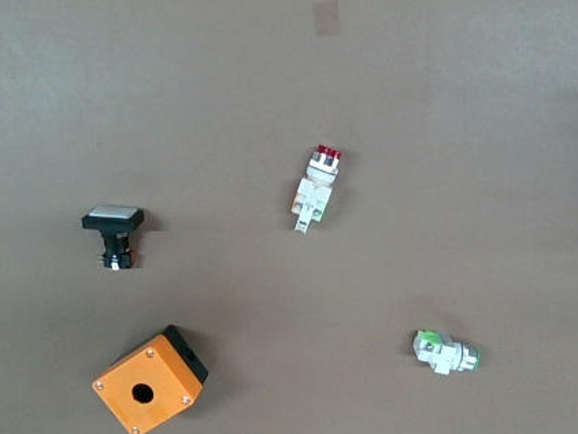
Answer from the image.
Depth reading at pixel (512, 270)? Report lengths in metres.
0.523 metres
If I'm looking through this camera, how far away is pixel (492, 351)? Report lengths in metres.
0.539 metres
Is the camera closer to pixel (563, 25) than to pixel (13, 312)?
yes
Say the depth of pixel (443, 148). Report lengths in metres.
0.511 metres
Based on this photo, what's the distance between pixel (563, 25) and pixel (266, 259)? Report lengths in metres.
0.357 metres
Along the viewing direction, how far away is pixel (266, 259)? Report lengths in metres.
0.545 metres
